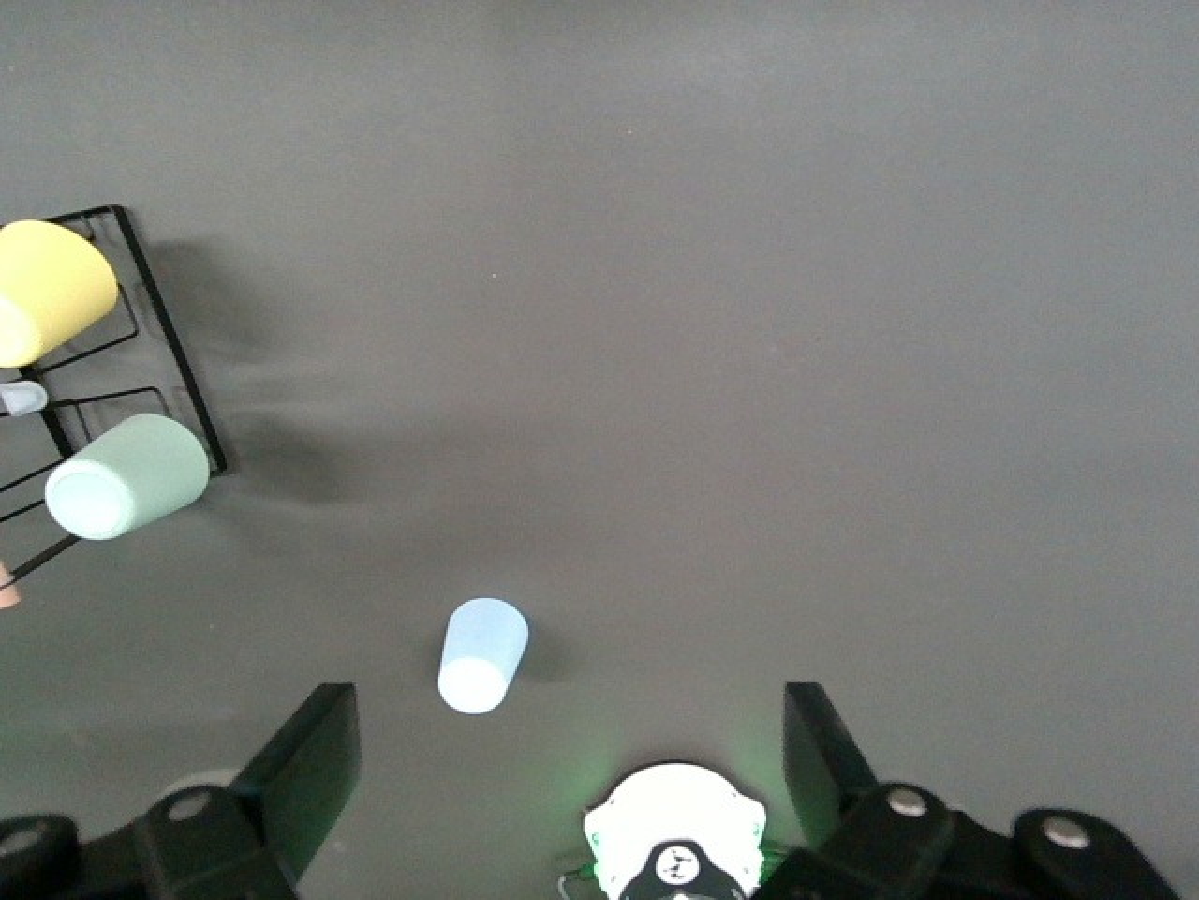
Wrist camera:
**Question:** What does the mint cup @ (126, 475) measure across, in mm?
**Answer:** 70

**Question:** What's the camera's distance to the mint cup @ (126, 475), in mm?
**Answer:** 480

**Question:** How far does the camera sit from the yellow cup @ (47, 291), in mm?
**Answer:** 458

